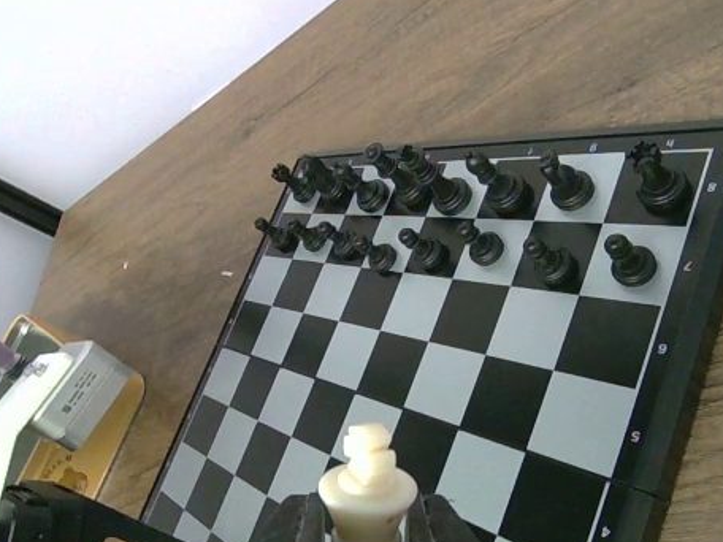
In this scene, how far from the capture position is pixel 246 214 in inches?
18.85

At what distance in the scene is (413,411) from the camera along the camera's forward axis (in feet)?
0.882

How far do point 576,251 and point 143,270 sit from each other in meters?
0.419

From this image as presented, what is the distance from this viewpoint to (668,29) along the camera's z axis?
0.958 feet

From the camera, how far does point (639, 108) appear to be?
283 millimetres

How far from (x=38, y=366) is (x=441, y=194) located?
0.642 ft

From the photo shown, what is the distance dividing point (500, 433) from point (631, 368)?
0.055m

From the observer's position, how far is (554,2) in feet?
1.156

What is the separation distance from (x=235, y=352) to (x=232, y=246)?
0.116m

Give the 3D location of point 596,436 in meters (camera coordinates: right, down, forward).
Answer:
(0.082, 0.058, 0.213)

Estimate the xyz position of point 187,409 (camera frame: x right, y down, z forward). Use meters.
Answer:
(-0.111, 0.088, 0.387)

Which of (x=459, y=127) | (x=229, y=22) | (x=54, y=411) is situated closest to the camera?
(x=54, y=411)

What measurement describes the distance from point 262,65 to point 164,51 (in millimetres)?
118

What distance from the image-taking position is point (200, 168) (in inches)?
22.56

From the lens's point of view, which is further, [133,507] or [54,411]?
[133,507]

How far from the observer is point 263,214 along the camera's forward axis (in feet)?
1.508

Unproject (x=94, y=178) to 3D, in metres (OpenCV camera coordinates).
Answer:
(-0.338, -0.117, 0.784)

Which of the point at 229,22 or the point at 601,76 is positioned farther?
the point at 229,22

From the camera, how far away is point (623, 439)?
0.678ft

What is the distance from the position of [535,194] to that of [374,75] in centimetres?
20.6

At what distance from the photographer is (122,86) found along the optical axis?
0.662 metres

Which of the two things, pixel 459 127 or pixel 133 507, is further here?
pixel 133 507

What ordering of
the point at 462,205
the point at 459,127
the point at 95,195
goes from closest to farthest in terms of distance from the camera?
1. the point at 462,205
2. the point at 459,127
3. the point at 95,195
